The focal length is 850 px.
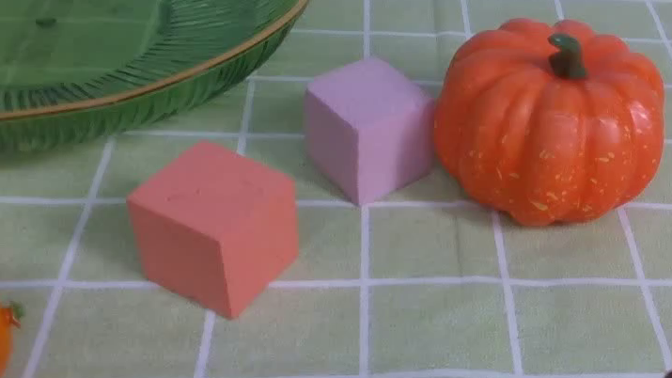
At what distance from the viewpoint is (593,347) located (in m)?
0.263

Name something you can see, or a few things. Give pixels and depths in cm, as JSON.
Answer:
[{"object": "pumpkin", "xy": [549, 121], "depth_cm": 27.2}, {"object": "salmon cube", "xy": [213, 225], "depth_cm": 25.7}, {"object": "purple cube", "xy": [369, 126], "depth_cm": 29.2}]

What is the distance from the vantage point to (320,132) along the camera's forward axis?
12.38 inches

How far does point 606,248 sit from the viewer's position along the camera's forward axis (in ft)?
0.968

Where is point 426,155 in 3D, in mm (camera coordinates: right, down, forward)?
(34, -13, 318)

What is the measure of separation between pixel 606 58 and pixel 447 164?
0.067 meters

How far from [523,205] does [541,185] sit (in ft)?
0.038

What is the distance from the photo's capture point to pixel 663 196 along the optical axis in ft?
1.035

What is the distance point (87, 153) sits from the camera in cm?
33.9

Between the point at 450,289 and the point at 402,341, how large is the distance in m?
0.028

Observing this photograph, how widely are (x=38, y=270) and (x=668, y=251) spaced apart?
215 mm

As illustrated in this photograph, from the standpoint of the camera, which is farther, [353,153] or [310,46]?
[310,46]

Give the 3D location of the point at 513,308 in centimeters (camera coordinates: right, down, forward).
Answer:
(5.8, 4.0, 27.6)

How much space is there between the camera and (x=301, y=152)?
1.109 ft

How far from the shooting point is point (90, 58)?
1.270ft

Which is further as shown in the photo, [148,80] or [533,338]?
[148,80]

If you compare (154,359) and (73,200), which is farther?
(73,200)

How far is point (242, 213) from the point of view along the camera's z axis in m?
0.261
